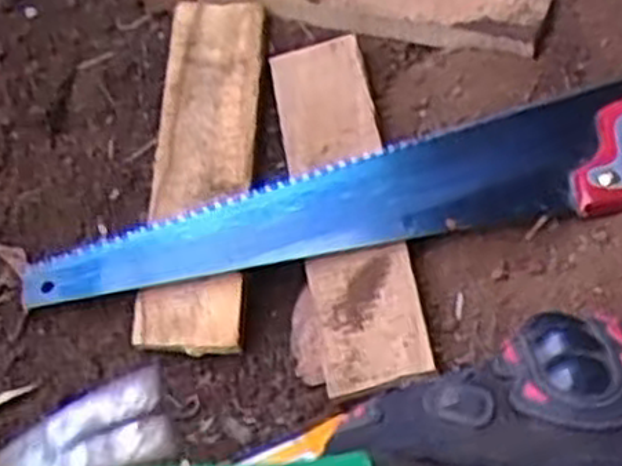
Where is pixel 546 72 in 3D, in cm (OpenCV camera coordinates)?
(15.5, -10.5, 63.4)

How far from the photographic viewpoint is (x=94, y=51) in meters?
0.731

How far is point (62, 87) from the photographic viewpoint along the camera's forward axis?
71.6cm

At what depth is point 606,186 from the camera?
1.837 ft

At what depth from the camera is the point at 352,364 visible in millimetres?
561

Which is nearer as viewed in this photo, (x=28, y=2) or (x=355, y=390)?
(x=355, y=390)

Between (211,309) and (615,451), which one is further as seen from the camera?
(211,309)

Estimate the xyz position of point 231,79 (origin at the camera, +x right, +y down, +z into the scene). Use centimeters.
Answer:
(-5.3, -10.4, 66.5)

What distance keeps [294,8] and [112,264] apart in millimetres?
219

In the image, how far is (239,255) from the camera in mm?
596

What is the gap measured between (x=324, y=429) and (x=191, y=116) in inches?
9.09

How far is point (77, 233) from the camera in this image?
2.160ft

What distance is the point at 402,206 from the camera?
1.924 feet

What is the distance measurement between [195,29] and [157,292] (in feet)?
0.633

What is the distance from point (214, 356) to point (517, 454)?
0.289 meters

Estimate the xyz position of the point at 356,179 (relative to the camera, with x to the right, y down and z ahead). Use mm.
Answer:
(28, -33, 607)

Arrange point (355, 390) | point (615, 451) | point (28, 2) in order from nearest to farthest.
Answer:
point (615, 451) < point (355, 390) < point (28, 2)

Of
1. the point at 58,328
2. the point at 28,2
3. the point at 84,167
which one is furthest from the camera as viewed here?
the point at 28,2

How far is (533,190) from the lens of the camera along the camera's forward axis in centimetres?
57.5

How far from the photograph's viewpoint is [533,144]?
0.592 metres

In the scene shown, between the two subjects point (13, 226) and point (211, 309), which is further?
point (13, 226)

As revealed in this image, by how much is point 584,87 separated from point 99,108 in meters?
0.338

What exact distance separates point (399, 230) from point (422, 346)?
0.231 ft
